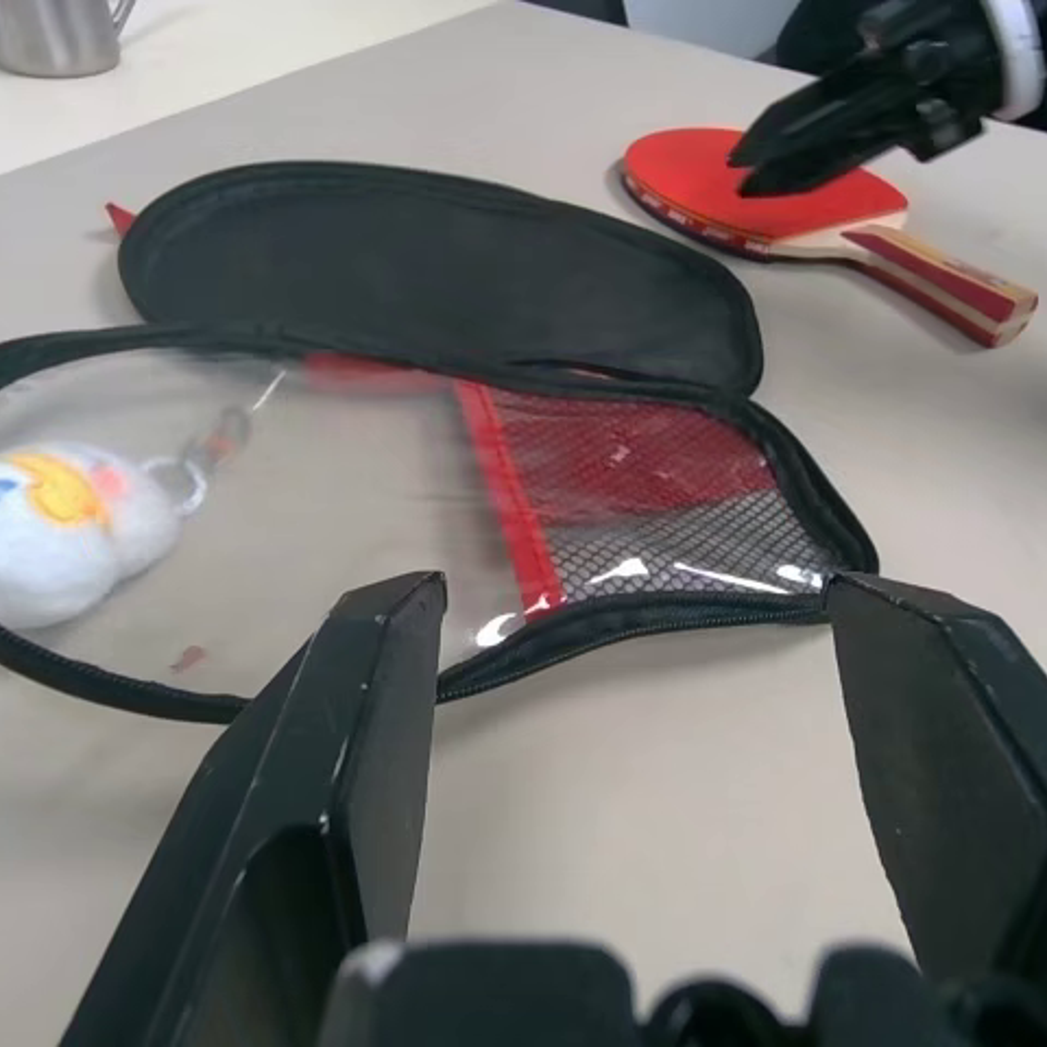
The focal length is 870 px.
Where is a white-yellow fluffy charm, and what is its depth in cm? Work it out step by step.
Pixel: (20, 504)
Endpoints: (38, 446), (64, 619)
Size in pixels = sqrt((64 - 38)^2 + (619 - 446)^2) = 175 px
Physical size ≈ 4.4 cm
Depth = focal length * physical size / size in pixels = 870 * 4.4 / 175 = 21.9 cm
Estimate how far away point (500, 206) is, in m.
0.444
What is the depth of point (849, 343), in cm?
40.6
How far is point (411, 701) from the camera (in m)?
0.083
